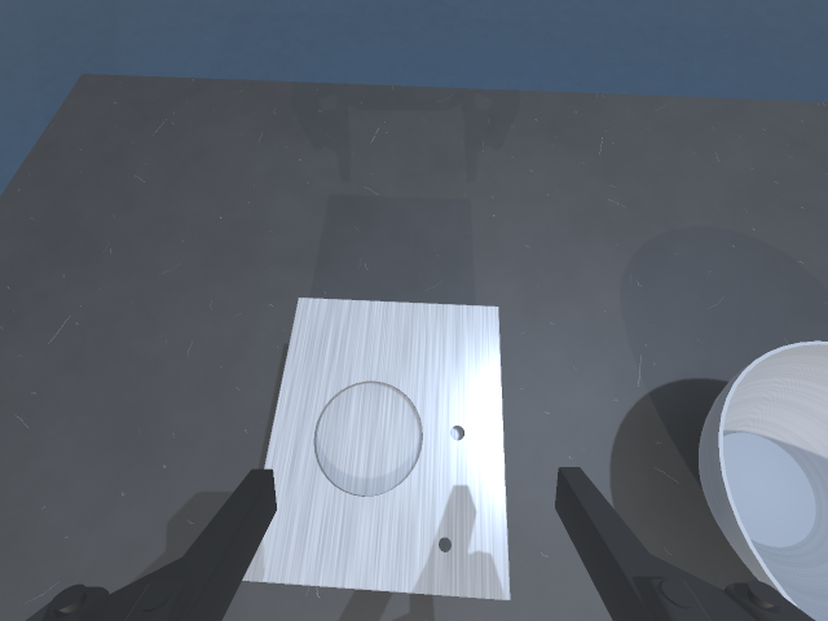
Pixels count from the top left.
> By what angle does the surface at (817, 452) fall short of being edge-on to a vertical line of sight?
38 degrees
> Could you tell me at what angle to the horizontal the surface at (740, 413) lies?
53 degrees
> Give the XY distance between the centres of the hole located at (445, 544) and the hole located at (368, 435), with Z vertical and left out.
0.05 m
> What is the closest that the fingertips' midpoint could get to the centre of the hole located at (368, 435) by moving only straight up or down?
0.03 m
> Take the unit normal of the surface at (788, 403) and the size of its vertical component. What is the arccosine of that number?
56 degrees
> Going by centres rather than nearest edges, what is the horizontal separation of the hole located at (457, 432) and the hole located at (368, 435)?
0.04 m
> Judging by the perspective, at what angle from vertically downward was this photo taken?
23 degrees
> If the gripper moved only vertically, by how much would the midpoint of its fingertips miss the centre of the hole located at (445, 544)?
0.03 m
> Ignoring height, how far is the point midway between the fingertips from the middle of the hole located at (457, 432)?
0.03 m
